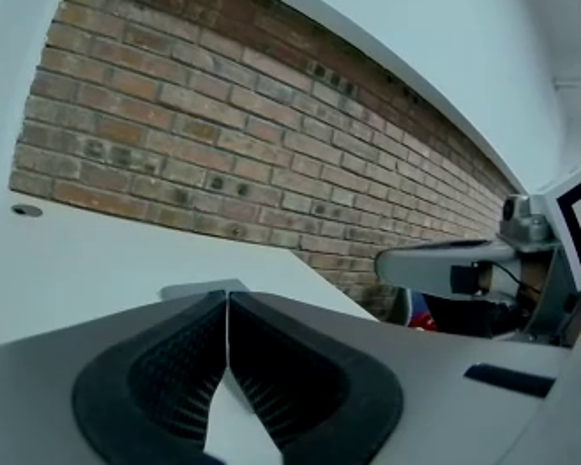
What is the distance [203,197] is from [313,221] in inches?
15.43

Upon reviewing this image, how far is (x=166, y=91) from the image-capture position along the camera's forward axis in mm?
525

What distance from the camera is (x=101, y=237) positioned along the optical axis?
0.447m

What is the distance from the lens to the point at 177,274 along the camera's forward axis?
0.457 meters

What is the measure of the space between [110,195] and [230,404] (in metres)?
0.518

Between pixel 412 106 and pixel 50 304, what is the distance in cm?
128.2

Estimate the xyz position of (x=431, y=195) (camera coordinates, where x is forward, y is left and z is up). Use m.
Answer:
(1.319, -0.710, 0.160)

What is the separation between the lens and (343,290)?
114.3cm

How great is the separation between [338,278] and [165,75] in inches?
36.74

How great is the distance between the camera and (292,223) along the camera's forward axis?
868 millimetres

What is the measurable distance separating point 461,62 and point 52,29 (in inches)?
55.20

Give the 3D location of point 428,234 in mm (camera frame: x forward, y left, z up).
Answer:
(1413, -722, -29)

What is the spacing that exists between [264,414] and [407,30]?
3.238 ft

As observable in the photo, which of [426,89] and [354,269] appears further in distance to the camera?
[354,269]

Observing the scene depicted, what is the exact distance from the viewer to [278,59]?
0.652 m

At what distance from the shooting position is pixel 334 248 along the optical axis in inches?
40.24

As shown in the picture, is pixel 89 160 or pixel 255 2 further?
pixel 255 2

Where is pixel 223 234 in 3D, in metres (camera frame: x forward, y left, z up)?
(0.745, 0.186, -0.008)

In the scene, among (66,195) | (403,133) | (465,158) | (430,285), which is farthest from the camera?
(465,158)

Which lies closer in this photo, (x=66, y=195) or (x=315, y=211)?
(x=66, y=195)

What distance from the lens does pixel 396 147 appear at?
1.051m

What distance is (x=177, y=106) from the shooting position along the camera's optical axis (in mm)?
554

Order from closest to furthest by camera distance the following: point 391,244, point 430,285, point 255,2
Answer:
point 430,285 → point 255,2 → point 391,244
